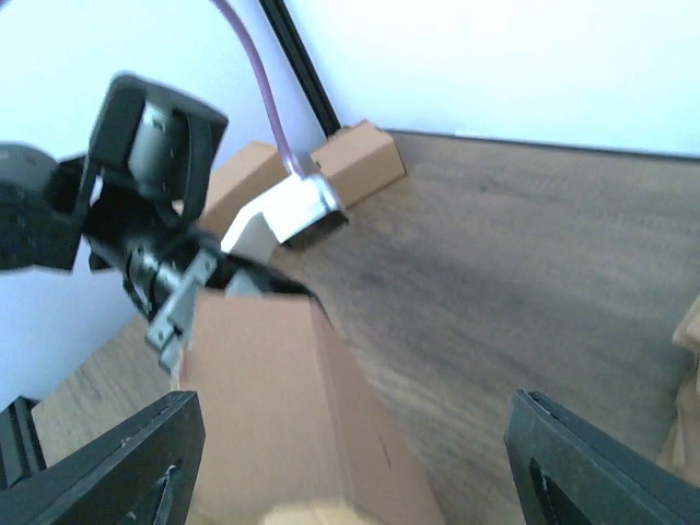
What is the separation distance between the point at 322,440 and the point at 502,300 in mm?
337

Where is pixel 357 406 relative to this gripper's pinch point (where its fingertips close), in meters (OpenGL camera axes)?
(0.002, -0.028, -0.089)

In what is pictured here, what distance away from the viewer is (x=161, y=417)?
3.18 inches

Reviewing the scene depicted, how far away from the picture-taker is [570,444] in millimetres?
73

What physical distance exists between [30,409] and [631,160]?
891 millimetres

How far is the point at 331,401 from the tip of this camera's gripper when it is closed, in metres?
0.060

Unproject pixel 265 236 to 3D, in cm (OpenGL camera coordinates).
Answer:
(-5.2, 1.6, -26.6)

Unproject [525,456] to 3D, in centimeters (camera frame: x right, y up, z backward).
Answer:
(3.8, -4.2, -9.2)

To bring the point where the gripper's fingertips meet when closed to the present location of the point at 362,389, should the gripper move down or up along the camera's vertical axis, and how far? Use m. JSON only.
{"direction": "down", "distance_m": 0.029}

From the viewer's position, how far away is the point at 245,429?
0.137 meters

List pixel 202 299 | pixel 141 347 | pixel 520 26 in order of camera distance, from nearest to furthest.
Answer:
pixel 202 299 < pixel 520 26 < pixel 141 347

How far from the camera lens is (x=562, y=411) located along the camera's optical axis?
0.081 m

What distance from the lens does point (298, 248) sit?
0.898 feet

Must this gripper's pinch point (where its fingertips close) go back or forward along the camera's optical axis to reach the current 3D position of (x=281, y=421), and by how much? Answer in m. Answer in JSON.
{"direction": "forward", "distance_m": 0.046}

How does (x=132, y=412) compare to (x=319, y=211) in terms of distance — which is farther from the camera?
(x=132, y=412)

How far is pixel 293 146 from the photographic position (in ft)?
2.874

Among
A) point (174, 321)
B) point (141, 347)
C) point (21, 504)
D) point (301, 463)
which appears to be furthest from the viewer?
point (141, 347)

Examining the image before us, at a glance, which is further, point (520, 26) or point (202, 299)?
point (520, 26)

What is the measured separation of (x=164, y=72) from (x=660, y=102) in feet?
2.240

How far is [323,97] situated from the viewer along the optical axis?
33.91 inches

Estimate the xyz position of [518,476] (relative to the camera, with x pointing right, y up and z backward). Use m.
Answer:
(0.038, -0.048, -0.094)

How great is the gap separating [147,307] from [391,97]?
1.974 feet

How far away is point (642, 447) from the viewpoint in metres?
0.302

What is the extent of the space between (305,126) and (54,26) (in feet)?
1.443

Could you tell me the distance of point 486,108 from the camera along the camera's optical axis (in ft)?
2.047
